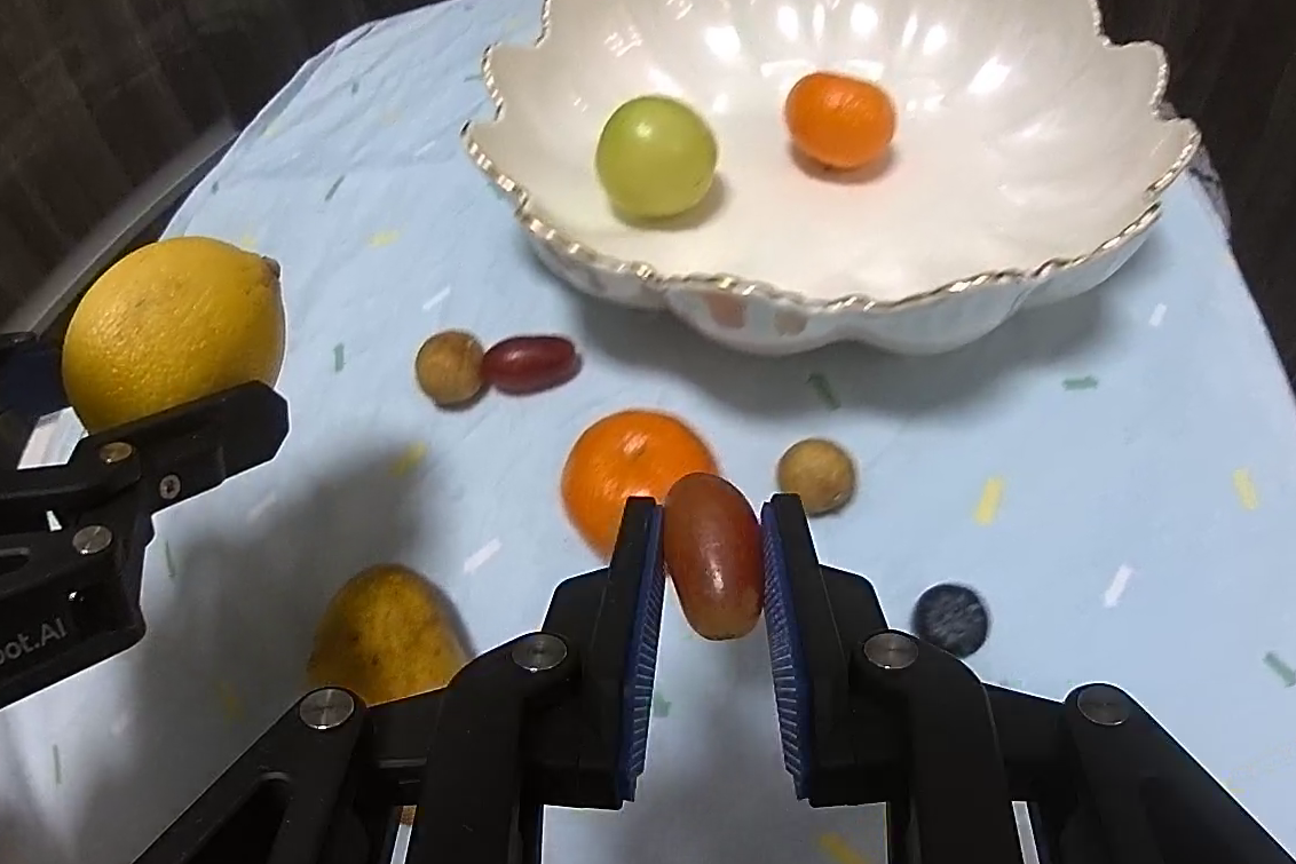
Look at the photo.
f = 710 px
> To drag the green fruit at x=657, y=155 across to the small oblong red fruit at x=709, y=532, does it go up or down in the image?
Down.
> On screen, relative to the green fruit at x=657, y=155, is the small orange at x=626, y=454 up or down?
Down.
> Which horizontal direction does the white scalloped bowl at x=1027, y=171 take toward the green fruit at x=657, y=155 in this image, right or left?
Left.
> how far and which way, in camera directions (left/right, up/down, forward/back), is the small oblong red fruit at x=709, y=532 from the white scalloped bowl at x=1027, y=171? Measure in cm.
13.9 cm to the left / 10.3 cm down / 17.2 cm back.
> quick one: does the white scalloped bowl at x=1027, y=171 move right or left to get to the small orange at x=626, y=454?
Left.
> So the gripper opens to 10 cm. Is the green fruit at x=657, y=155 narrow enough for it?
Yes.
